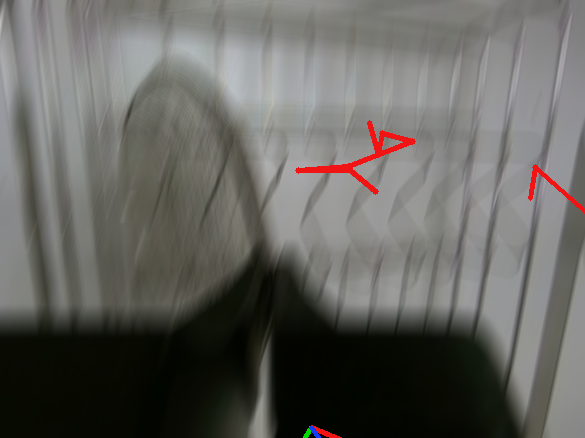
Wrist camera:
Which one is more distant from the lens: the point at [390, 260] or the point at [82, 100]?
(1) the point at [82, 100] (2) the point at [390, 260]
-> 2
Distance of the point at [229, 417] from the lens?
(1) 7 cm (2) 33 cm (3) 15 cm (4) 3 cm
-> 1
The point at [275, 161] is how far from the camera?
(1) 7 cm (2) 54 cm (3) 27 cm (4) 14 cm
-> 3
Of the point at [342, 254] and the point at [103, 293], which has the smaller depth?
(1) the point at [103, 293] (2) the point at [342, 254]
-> 1
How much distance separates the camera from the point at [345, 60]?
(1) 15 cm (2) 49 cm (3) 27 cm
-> 3
